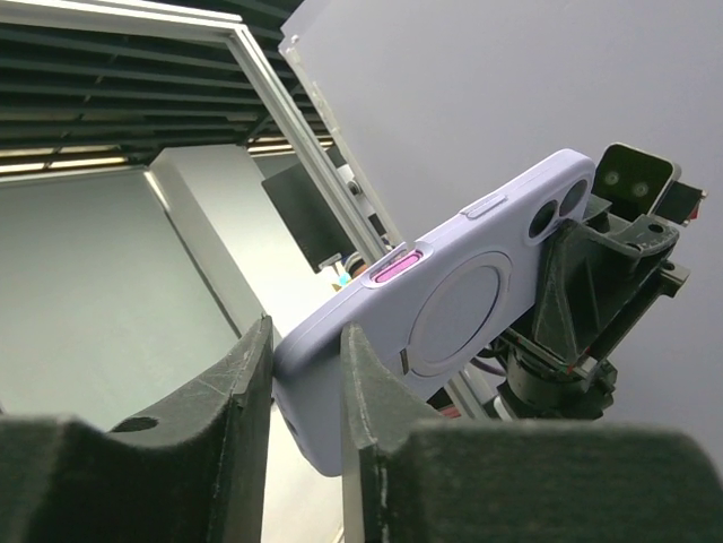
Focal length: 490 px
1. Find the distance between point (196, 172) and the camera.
Depth: 3.44 m.
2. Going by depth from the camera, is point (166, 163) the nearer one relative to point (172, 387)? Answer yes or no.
No
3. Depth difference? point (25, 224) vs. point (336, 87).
1.88 m more distance.
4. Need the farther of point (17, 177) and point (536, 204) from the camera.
Point (17, 177).
